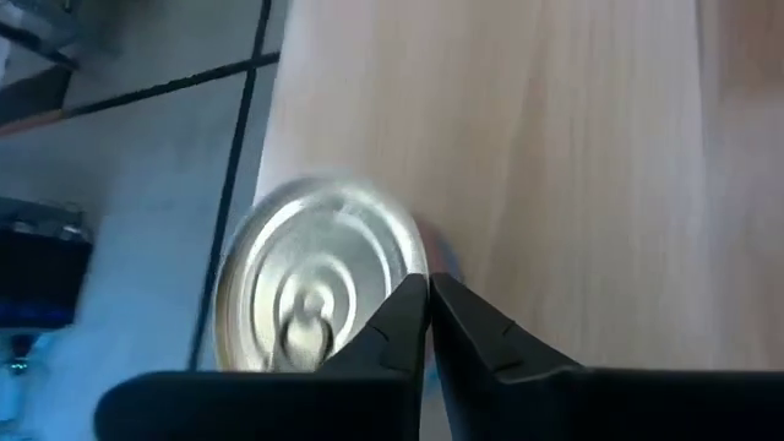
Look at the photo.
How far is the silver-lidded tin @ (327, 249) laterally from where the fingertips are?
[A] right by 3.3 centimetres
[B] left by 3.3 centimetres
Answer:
B
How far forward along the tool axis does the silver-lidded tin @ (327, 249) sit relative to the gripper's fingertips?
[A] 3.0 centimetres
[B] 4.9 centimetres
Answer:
A
